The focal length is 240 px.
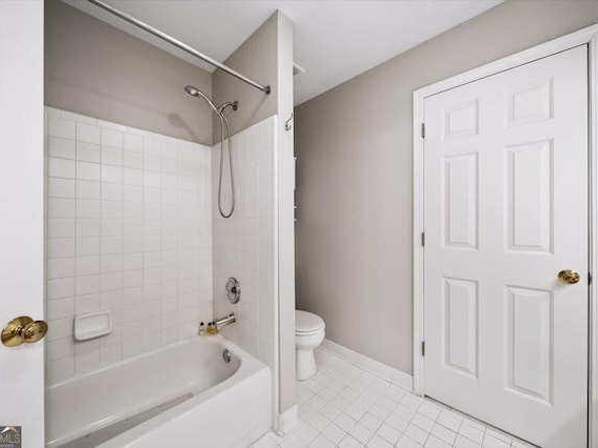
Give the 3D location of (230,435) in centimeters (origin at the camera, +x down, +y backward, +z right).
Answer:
(102, -116, -33)

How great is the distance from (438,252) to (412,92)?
110cm

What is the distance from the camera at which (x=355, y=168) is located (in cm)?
201

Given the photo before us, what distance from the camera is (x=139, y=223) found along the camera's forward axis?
156cm

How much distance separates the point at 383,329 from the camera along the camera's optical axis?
6.06ft

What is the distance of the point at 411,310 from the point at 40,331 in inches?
72.2

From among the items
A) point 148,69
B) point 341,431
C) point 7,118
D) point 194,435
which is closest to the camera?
point 7,118

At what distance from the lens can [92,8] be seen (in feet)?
4.41

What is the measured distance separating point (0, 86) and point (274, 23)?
4.26ft

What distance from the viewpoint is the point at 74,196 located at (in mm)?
1315

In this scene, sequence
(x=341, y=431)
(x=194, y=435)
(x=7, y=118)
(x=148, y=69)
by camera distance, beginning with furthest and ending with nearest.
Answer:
(x=148, y=69) > (x=341, y=431) > (x=194, y=435) > (x=7, y=118)

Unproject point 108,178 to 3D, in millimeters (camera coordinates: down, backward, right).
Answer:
(-276, -1436, -1149)

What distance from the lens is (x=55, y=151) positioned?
1.27 m

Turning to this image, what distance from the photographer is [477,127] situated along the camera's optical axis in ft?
4.71

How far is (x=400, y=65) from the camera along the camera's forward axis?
1.74 metres

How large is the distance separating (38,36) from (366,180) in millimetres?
1802

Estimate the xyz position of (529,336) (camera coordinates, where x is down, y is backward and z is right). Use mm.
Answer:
(579, -1290, 1184)

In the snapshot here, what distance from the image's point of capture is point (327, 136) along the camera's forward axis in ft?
7.29

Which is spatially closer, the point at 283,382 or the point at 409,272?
the point at 283,382

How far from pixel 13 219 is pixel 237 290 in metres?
1.17

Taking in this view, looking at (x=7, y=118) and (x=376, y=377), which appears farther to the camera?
(x=376, y=377)

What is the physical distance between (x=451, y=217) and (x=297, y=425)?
60.6 inches

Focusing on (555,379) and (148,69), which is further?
(148,69)
